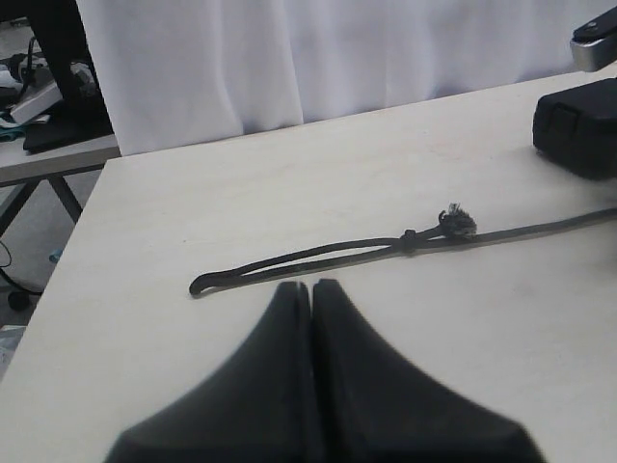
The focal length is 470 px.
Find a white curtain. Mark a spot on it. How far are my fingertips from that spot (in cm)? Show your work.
Where the fingertips would meet: pixel (313, 336), depth: about 12.0 cm
White curtain: pixel (290, 58), depth: about 62.5 cm
Forward = object depth - fingertip depth = 62.5 - 12.0 = 50.5 cm
Right of the fingertips: about -2.3 cm
Down from the fingertips: about -23.1 cm
Straight-line distance = sqrt(forward^2 + right^2 + down^2) = sqrt(50.5^2 + (-2.3)^2 + (-23.1)^2) = 55.6 cm
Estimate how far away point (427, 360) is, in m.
0.328
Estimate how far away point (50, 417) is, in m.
0.335
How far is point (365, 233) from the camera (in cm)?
45.4
